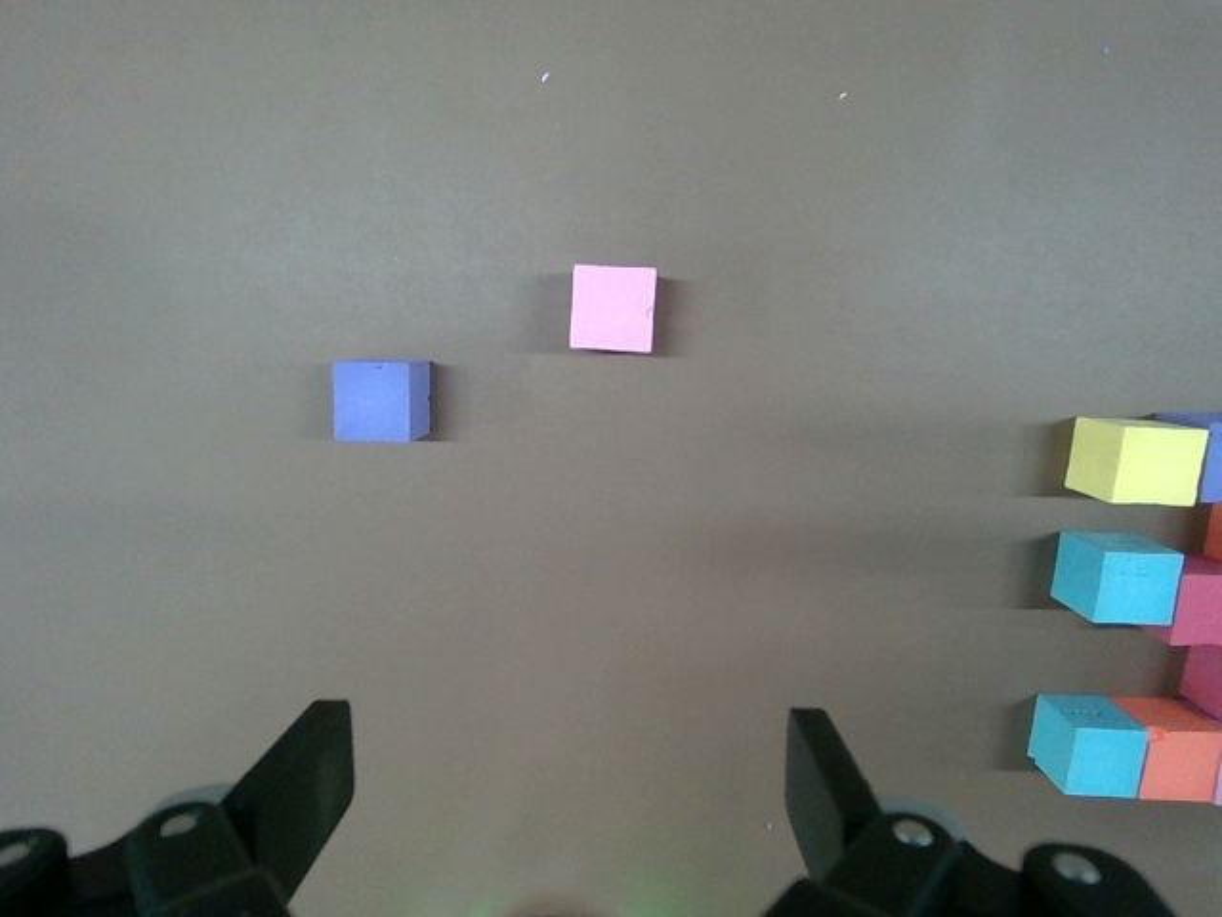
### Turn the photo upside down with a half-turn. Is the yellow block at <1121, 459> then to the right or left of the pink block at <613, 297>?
Left

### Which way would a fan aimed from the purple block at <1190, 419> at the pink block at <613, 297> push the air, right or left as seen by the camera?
Left

